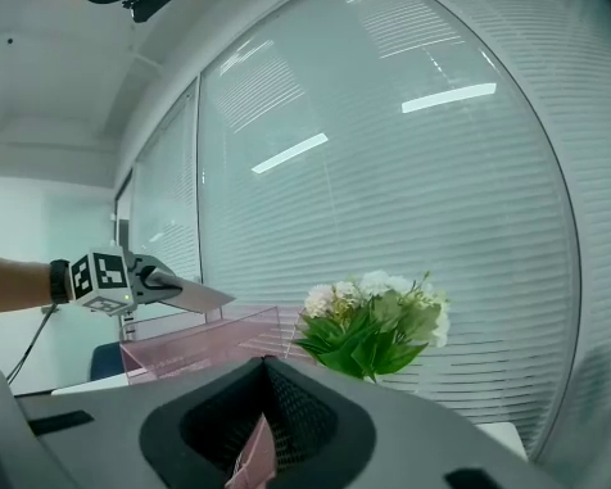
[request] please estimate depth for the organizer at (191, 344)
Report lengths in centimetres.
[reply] 24.4
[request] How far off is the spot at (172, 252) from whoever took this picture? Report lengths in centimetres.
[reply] 83.7
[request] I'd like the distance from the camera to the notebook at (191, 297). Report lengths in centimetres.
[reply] 34.6
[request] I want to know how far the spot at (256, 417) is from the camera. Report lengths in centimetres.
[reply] 8.5
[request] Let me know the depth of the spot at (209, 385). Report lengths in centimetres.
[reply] 6.5
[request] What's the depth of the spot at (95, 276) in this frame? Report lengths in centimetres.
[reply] 15.6
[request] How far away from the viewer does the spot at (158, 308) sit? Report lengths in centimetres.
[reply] 92.1
